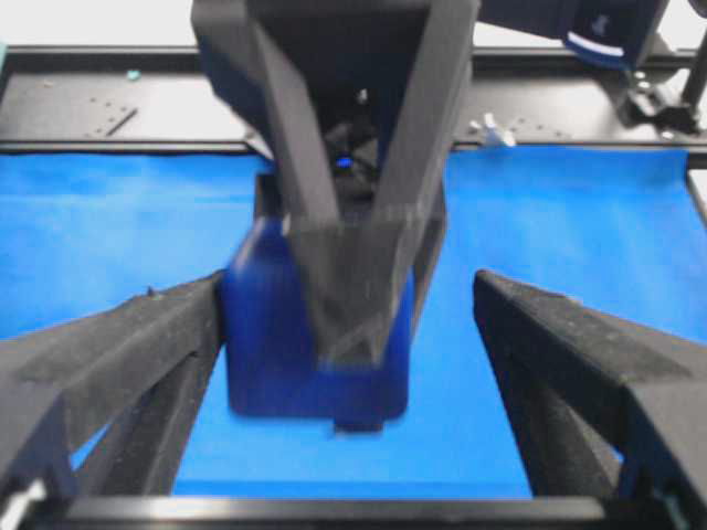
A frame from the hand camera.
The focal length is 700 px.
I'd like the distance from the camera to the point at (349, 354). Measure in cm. The point at (349, 354) sits about 12.7 cm away.
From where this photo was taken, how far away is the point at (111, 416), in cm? Close to 10.3 cm.
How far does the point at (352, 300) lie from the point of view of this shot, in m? It's 0.125 m away.
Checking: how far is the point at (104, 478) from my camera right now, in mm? 125 mm.
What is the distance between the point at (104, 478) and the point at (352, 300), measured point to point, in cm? About 5.4 cm.
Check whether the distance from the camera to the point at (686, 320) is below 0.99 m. yes
